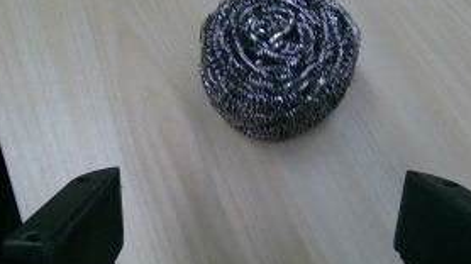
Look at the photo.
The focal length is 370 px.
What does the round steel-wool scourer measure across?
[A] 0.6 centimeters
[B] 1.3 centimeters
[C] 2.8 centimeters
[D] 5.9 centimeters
[D]
